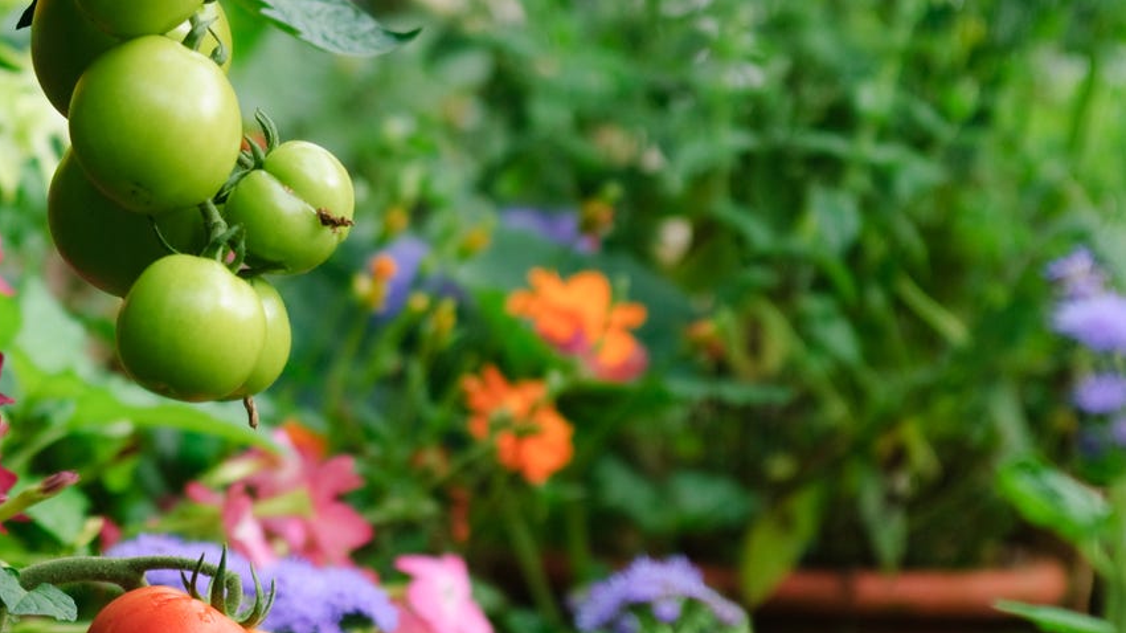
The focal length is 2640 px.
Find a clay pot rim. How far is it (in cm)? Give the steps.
Position in the image: (917, 589)
Edges: (716, 585), (1068, 585)
Span in pixels = 1068 − 716 = 352 px
Real span ≈ 21.1 cm
Depth = focal length × real span ÷ span in pixels = 2640 × 21.1 ÷ 352 = 158.3 cm
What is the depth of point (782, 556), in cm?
154.0
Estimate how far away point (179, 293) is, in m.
0.695
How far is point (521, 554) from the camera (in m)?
1.589
